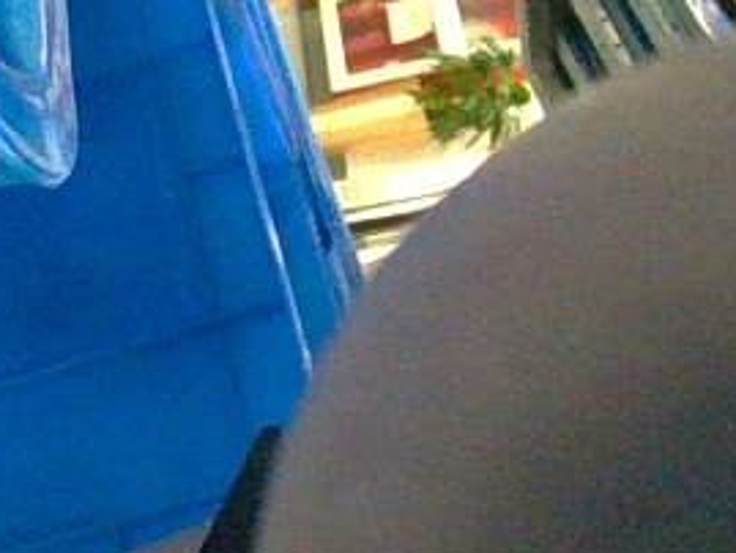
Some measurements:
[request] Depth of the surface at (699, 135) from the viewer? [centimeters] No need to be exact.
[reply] Approximately 7 cm.
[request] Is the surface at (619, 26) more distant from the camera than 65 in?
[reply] no
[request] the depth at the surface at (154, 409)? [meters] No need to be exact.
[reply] Its depth is about 0.37 m.
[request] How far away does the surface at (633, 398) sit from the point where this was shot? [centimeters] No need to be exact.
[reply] 7 cm or so.
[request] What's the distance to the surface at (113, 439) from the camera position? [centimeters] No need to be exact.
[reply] Maybe 37 cm.
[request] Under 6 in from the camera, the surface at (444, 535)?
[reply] yes
